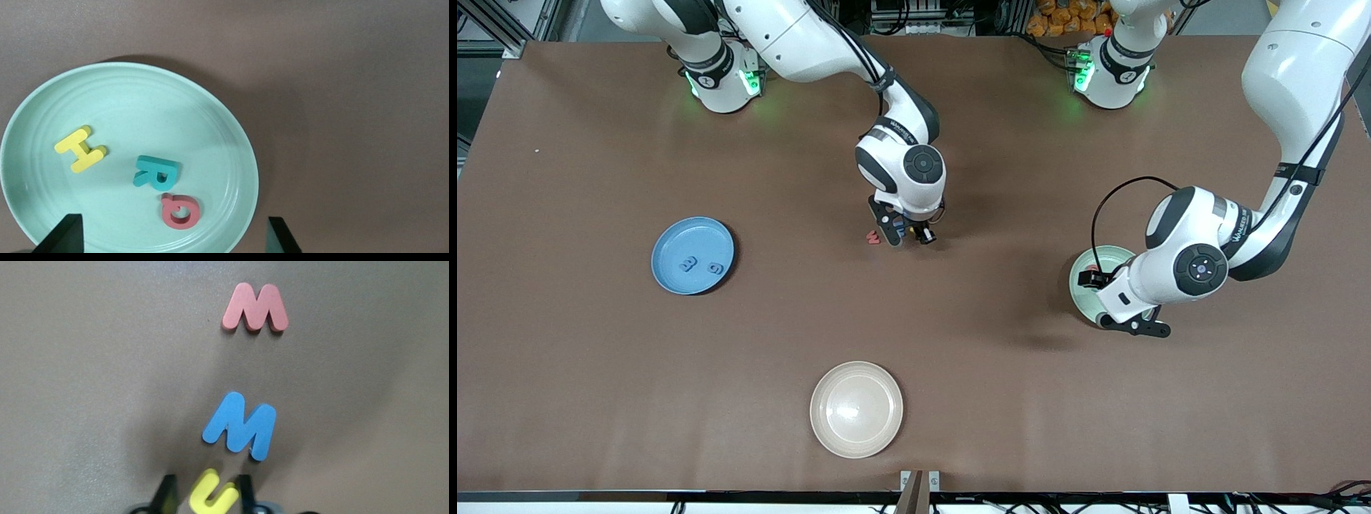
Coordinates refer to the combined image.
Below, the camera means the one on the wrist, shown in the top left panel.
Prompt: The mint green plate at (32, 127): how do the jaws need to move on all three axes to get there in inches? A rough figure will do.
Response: left: 5in / up: 2in / forward: 3in

